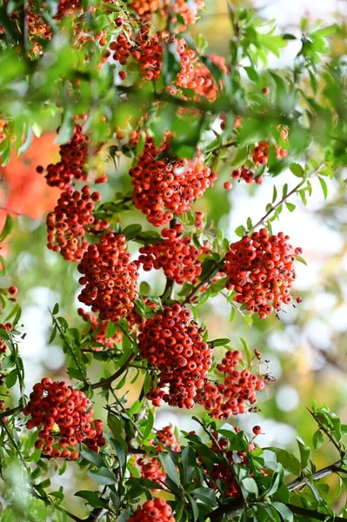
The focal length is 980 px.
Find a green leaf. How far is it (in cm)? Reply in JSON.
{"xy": [188, 465], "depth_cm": 62.1}
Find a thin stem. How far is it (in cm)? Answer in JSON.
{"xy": [70, 351], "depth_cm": 68.5}
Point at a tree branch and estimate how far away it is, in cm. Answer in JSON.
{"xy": [283, 199], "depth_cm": 70.8}
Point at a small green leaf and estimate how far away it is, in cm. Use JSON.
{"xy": [92, 498], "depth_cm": 62.4}
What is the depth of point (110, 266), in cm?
65.9
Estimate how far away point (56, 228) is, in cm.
70.9
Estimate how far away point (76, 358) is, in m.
0.688
